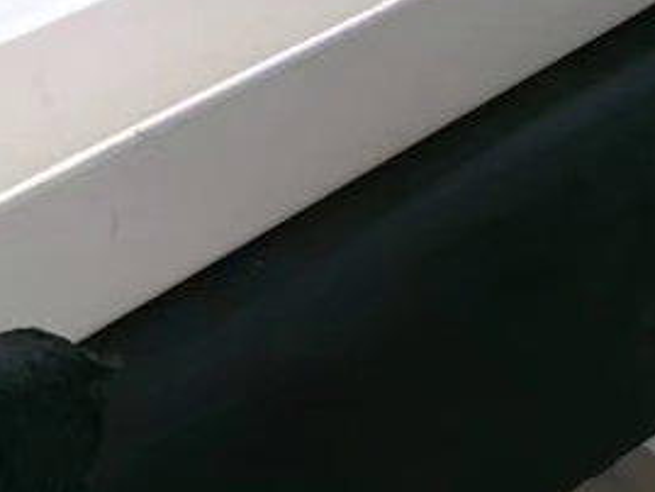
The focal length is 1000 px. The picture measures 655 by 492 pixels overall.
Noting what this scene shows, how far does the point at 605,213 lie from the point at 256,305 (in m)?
0.079

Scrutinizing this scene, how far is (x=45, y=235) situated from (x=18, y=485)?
0.082 metres

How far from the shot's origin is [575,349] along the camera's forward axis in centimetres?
22.0

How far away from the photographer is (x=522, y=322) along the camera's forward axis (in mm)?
209

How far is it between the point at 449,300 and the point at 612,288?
0.146ft

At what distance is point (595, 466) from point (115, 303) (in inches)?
5.04

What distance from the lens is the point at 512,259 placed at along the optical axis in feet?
0.664

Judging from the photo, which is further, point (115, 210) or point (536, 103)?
point (536, 103)

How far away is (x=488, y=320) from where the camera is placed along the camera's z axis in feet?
0.668

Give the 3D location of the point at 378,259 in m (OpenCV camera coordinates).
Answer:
(0.010, 0.003, 0.190)

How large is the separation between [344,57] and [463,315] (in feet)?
0.187

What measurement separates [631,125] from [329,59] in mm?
71

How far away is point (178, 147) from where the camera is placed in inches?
6.52

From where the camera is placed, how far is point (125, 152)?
159 mm

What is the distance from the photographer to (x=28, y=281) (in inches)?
6.19

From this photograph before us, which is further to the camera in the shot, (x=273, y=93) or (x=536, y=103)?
(x=536, y=103)

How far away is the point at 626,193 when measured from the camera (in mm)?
213

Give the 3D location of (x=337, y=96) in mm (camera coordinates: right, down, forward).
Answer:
(2, -27, 184)

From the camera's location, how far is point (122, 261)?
0.171 meters

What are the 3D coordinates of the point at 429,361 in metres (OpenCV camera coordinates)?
(0.020, 0.023, 0.199)
